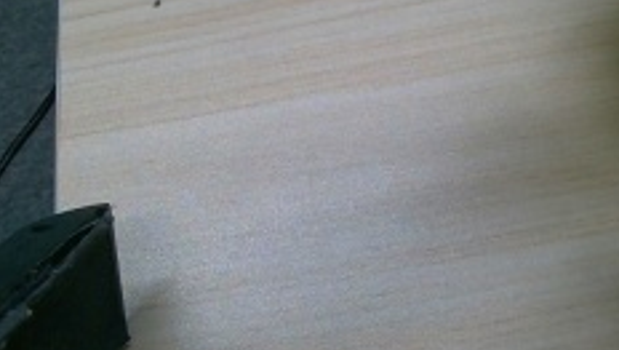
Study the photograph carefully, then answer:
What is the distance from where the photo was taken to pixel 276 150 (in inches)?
4.53

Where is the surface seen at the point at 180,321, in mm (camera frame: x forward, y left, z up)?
(100, 22, -25)

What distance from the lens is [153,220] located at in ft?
0.360

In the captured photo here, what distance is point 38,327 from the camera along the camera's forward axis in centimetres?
7.0

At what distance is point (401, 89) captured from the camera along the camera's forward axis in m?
0.120

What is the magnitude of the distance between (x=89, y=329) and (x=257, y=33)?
0.244ft

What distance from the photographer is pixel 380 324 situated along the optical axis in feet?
0.320

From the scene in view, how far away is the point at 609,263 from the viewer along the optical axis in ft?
0.328

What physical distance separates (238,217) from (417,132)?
0.128ft

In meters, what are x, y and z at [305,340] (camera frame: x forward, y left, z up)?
(0.097, 0.001, -0.028)

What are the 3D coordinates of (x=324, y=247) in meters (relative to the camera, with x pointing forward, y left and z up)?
(0.105, -0.003, -0.013)

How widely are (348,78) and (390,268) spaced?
0.139 feet

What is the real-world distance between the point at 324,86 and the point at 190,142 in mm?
30

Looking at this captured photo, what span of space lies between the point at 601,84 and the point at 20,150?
35.13 inches

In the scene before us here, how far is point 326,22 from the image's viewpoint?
13.0 cm

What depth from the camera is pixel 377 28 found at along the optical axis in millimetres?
128

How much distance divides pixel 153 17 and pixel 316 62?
0.128 ft

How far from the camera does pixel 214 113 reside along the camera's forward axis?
0.394 ft

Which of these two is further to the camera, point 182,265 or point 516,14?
point 516,14

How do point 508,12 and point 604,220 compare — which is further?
point 508,12
